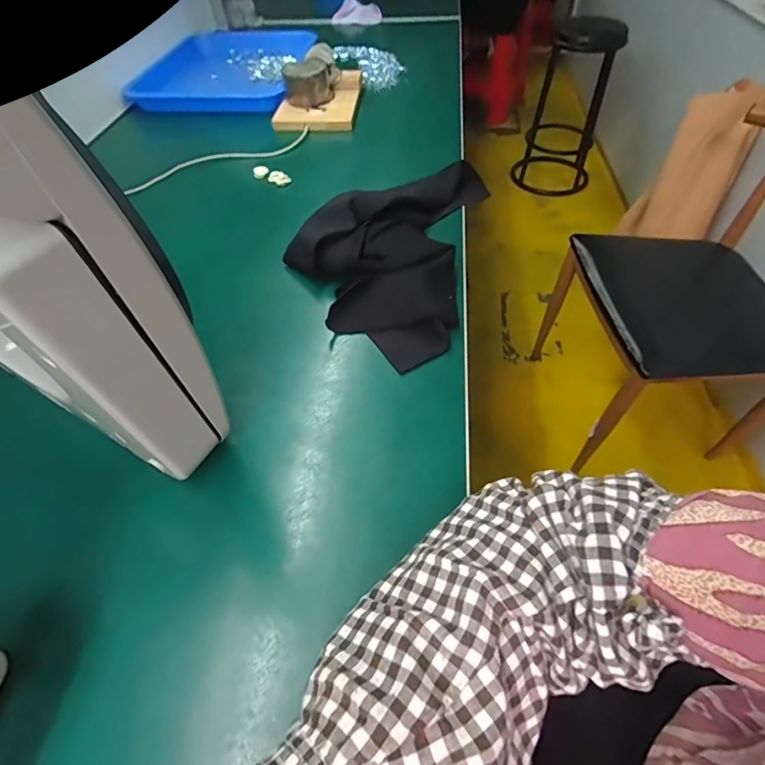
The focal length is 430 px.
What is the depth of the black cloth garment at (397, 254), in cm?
49.8
